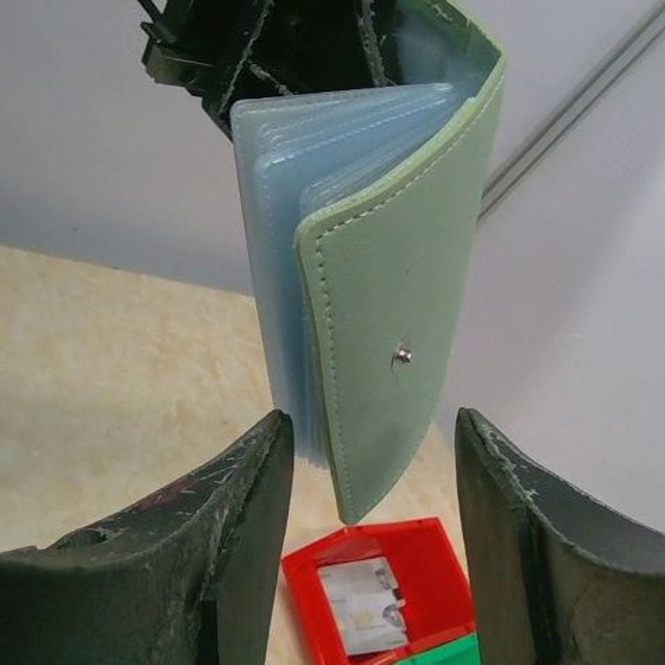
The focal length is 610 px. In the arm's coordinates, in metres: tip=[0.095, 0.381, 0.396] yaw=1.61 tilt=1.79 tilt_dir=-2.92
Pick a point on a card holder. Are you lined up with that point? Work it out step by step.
Card holder: pixel (358, 161)
Where the gripper would land, going straight down: (364, 431)
Error right in the image ≈ -0.039 m
Error up in the image ≈ 0.021 m
Image right, in the arm's axes = (cos(yaw), sin(yaw)) = (cos(1.61), sin(1.61)) = (-0.039, 0.999)
Image up, in the arm's axes = (-sin(yaw), cos(yaw)) = (-0.999, -0.039)
Move = error right * image right + error up * image up = -0.039 * (-0.039, 0.999) + 0.021 * (-0.999, -0.039) = (-0.019, -0.040) m
Goal = tip + move = (0.095, 0.381) + (-0.019, -0.040) = (0.076, 0.341) m
Length of the move = sqrt((-0.019)^2 + (-0.040)^2) = 0.044 m
Lined up (within 0.02 m)? 0.044 >= 0.02, so no
